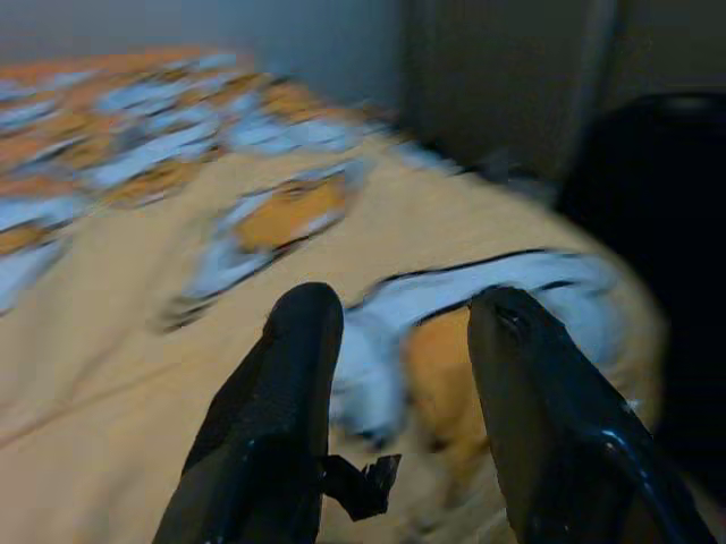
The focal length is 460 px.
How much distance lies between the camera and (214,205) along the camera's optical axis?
0.510 m

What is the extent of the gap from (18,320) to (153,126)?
1.553ft

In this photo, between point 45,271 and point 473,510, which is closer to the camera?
point 473,510

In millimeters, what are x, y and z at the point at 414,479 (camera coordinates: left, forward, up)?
(-32, 313, -138)

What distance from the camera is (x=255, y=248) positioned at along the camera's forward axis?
17.25 inches

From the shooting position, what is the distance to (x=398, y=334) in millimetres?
351

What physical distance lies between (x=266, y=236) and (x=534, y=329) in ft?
1.314

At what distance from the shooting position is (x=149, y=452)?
0.955ft

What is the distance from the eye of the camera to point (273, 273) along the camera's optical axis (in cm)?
40.7

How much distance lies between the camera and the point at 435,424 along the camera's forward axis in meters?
0.322

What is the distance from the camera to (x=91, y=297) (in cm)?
39.8

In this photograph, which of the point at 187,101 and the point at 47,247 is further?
the point at 187,101

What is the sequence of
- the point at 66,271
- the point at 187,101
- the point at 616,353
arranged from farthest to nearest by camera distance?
the point at 187,101 → the point at 66,271 → the point at 616,353

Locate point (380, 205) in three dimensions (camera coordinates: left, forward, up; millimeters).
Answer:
(-14, 483, 73)

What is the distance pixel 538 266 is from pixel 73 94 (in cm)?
98.0

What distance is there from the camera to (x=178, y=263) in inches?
16.91

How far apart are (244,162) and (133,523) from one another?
0.440m

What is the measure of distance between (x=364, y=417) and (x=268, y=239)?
21.0cm

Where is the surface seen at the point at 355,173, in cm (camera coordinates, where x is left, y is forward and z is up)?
(1.4, 54.4, 12.0)

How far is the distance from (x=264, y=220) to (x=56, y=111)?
65.7 centimetres

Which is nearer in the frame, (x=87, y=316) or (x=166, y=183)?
(x=87, y=316)

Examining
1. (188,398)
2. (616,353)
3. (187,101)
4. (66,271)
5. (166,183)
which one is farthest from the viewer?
(187,101)

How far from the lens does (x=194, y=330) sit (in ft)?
1.186
